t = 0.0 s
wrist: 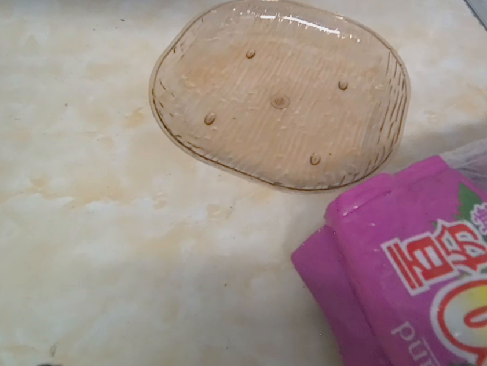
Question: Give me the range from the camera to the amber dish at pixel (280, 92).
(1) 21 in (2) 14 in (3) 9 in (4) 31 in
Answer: 3

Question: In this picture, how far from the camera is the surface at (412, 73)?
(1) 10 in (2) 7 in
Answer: 1

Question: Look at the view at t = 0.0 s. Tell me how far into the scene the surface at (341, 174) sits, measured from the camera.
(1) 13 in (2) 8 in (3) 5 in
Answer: 2

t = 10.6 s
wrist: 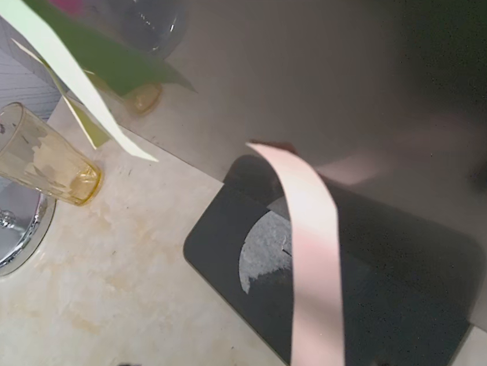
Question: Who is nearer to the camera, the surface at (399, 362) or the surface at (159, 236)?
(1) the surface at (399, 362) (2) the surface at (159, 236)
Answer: 1

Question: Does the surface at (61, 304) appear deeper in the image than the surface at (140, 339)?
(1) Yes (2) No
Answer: 1

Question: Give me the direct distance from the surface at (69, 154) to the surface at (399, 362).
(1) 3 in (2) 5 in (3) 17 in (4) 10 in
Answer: 3

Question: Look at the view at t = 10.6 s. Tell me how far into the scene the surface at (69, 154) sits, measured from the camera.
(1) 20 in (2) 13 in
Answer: 1

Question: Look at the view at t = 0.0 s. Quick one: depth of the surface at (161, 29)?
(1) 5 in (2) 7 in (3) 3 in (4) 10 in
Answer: 4

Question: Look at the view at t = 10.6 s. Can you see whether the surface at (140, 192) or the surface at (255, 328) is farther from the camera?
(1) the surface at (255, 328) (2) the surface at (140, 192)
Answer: 2

